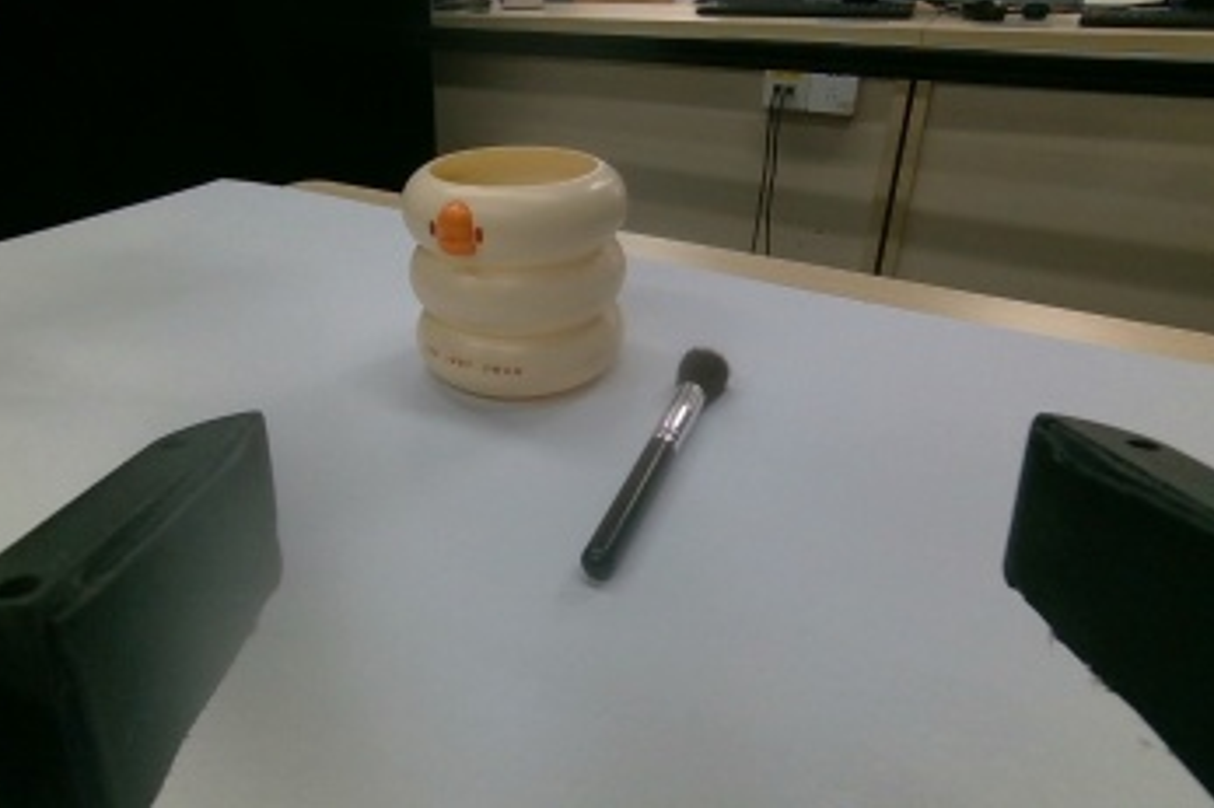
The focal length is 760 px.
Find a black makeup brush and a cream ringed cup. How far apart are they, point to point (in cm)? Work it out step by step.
Black makeup brush: pixel (655, 459), depth ≈ 29.9 cm
Cream ringed cup: pixel (512, 274), depth ≈ 32.4 cm
Offset in the image plane ≈ 9.6 cm
Depth offset = 32.4 - 29.9 = 2.5 cm
Distance = √(offset in the image plane² + depth offset²) = √(9.6² + 2.5²) = 9.9 cm
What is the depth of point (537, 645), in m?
0.231
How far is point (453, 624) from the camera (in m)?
0.239
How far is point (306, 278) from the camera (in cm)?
49.5
